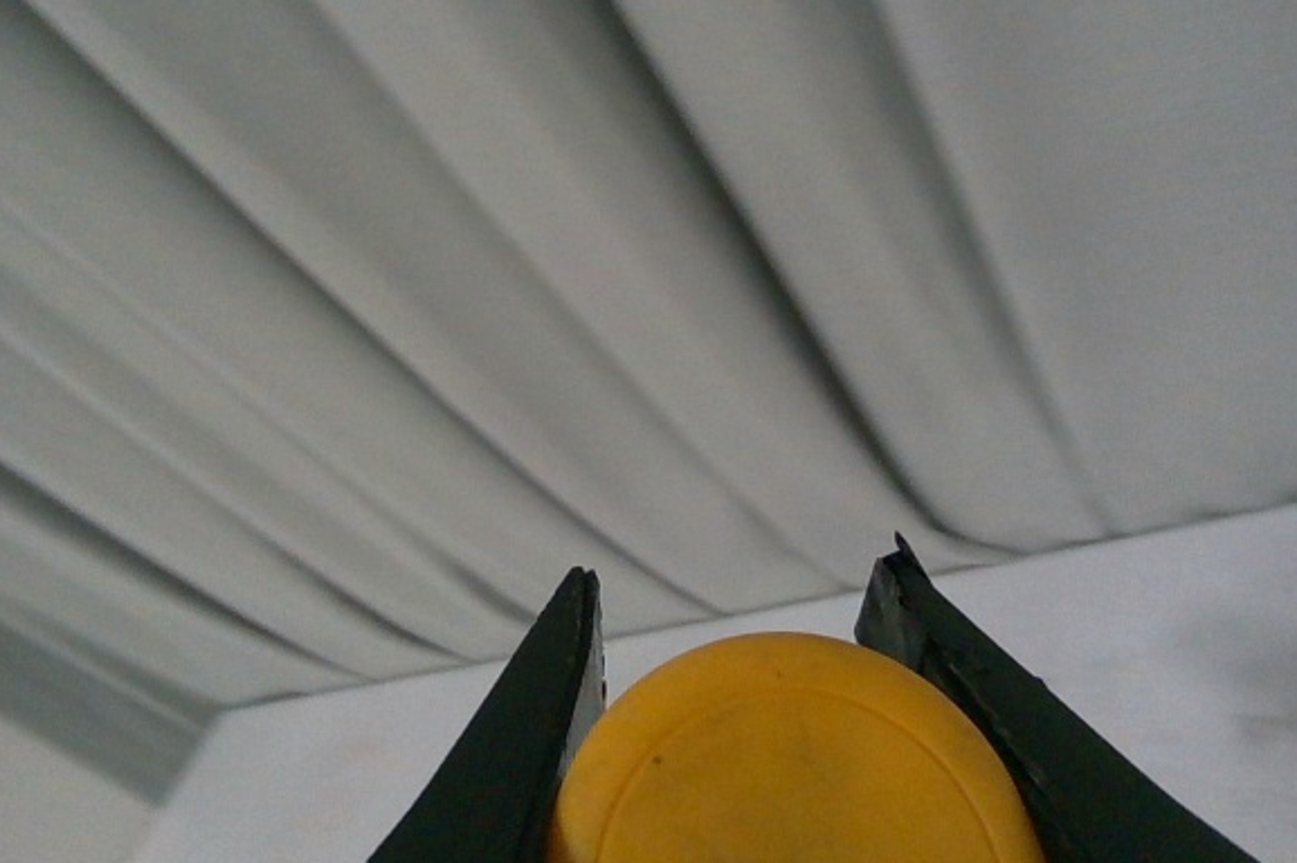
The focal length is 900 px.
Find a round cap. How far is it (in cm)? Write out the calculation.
Pixel: (774, 771)
Edge pixels: (569, 770), (1003, 770)
Apparent span = 1003 - 569 = 434 px
Actual span ≈ 3.2 cm
Distance = focal length · actual span / apparent span = 900 · 3.2 / 434 = 6.6 cm
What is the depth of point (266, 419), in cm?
45.2
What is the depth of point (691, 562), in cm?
47.3
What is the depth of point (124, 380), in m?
0.479
